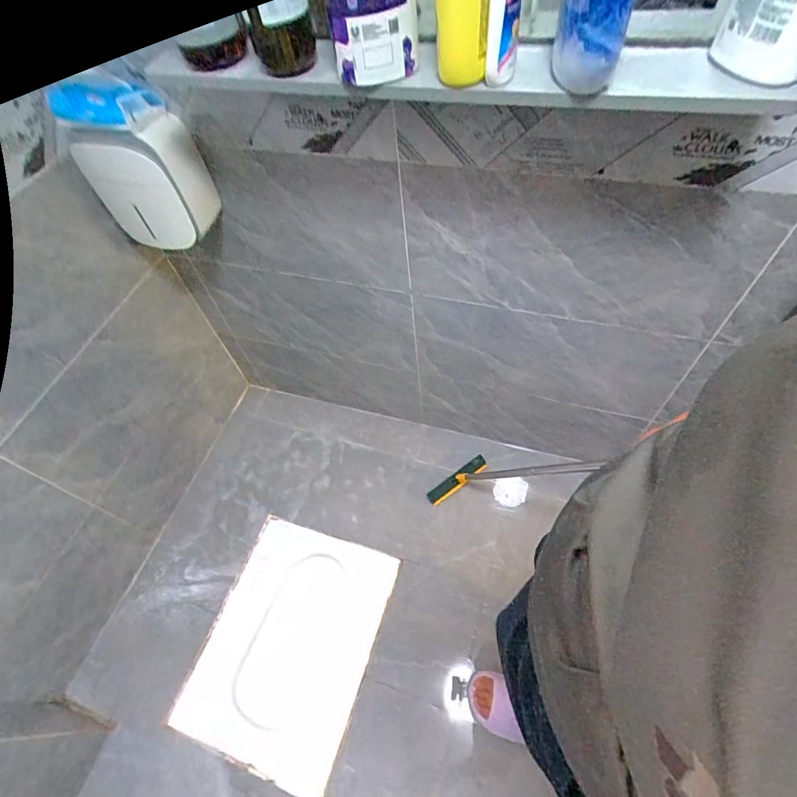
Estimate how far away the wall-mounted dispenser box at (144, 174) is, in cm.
88.9
